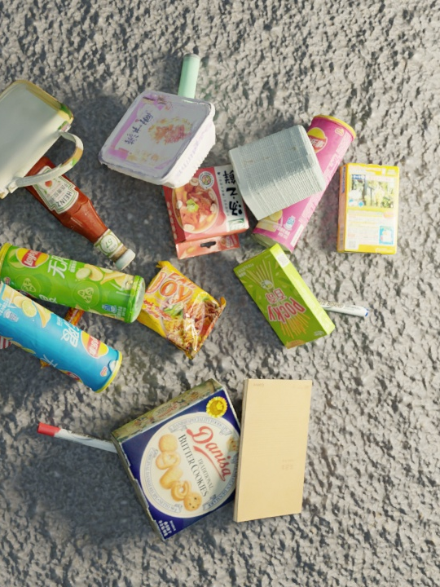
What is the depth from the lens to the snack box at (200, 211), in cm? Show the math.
Edge pixels: (200, 168), (218, 251)
Real size across the line of sight ≈ 13.0 cm
Size in pixels = sqrt((218 - 200)^2 + (251 - 168)^2) = 85 px
Focal length ≈ 750 px
Distance = focal length * real size / size in pixels = 750 * 13.0 / 85 = 114.7 cm
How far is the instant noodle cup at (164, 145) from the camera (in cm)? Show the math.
Edge pixels: (117, 124), (208, 154)
Real size across the line of sight ≈ 14.0 cm
Size in pixels = sqrt((208 - 117)^2 + (154 - 124)^2) = 96 px
Distance = focal length * real size / size in pixels = 750 * 14.0 / 96 = 109.4 cm
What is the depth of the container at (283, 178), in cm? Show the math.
Edge pixels: (238, 188), (317, 158)
Real size across the line of sight ≈ 12.3 cm
Size in pixels = sqrt((317 - 238)^2 + (188 - 158)^2) = 85 px
Distance = focal length * real size / size in pixels = 750 * 12.3 / 85 = 108.5 cm
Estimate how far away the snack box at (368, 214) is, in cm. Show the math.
Edge pixels: (368, 163), (368, 252)
Real size across the line of sight ≈ 14.0 cm
Size in pixels = 252 - 163 = 89 px
Distance = focal length * real size / size in pixels = 750 * 14.0 / 89 = 118.0 cm
